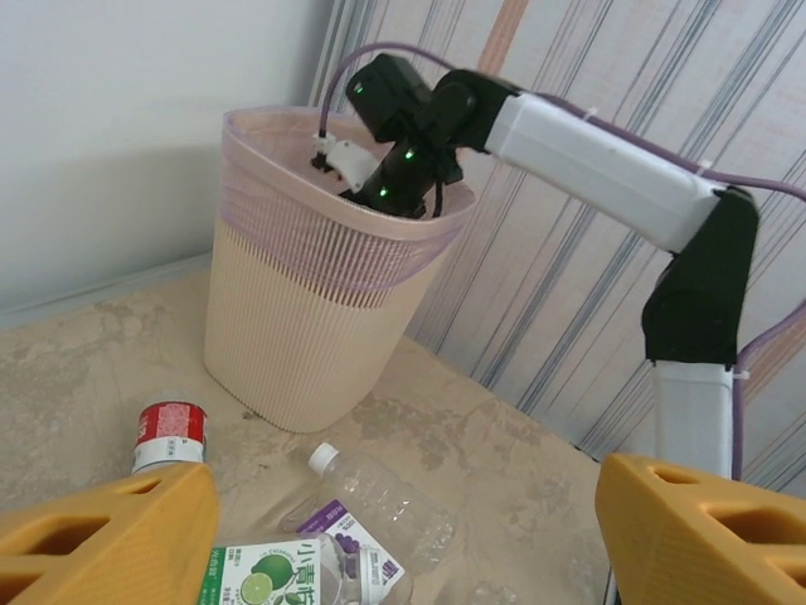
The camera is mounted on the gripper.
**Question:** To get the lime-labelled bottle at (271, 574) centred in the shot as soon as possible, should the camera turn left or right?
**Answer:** left

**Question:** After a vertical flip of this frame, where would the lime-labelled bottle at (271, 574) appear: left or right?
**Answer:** left

